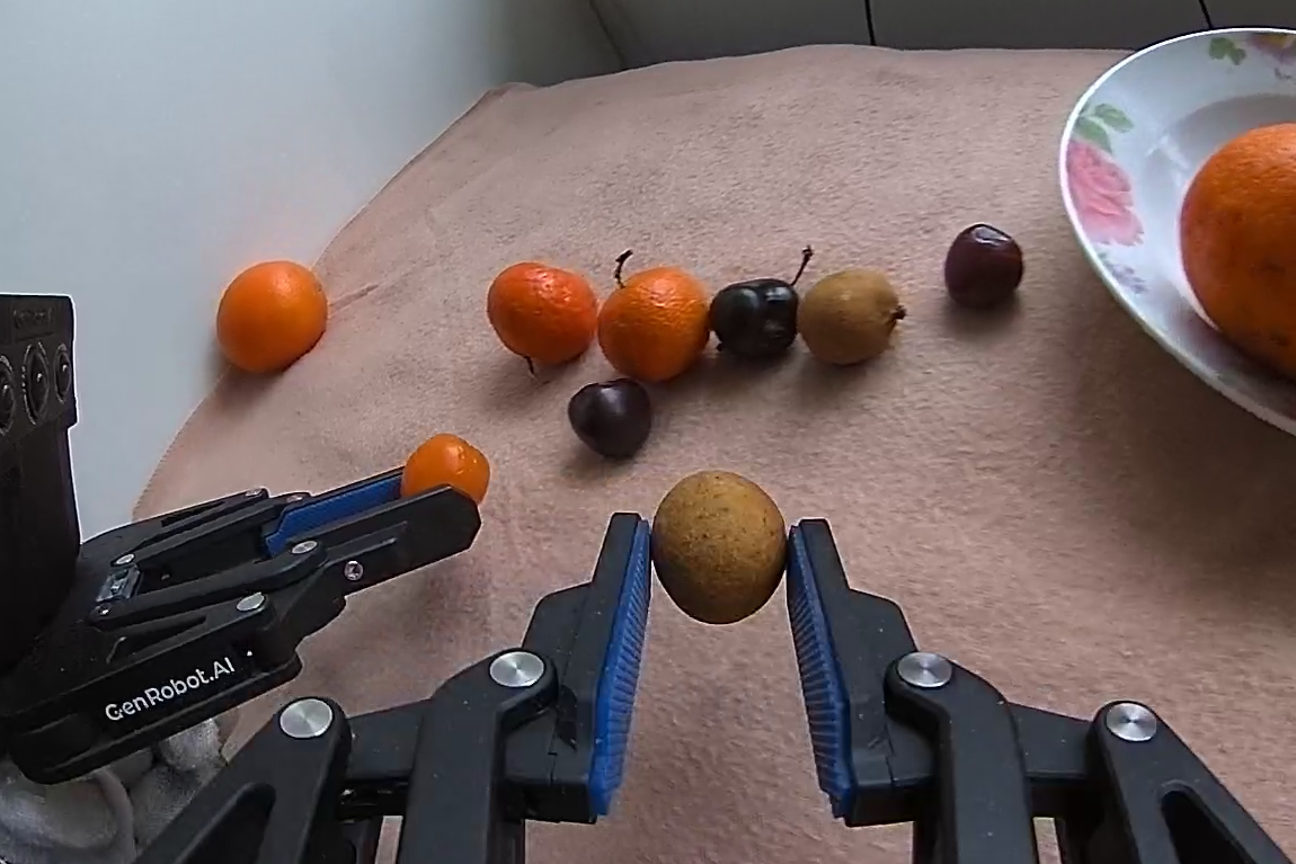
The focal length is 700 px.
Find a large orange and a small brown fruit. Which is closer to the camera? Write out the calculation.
Large orange: pixel (276, 309), depth ≈ 33.6 cm
Small brown fruit: pixel (720, 533), depth ≈ 11.4 cm
Comparison: 11.4 < 33.6
Answer: small brown fruit
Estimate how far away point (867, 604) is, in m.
0.094
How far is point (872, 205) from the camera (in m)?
0.241
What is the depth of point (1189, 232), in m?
0.129
